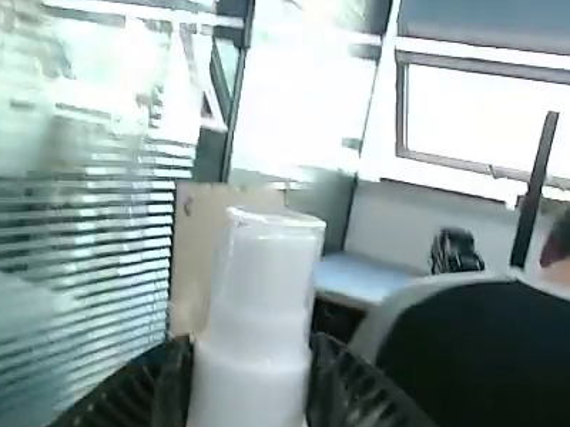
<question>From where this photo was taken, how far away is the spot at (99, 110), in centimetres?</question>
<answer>109.3 cm</answer>
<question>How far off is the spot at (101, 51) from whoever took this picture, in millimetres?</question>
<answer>1082 mm</answer>
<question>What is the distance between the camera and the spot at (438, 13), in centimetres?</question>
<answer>223.8 cm</answer>
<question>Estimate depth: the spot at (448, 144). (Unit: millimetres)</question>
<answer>2211 mm</answer>
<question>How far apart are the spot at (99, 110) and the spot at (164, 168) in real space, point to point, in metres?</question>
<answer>0.199 m</answer>
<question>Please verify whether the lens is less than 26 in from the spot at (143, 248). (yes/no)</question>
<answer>No</answer>
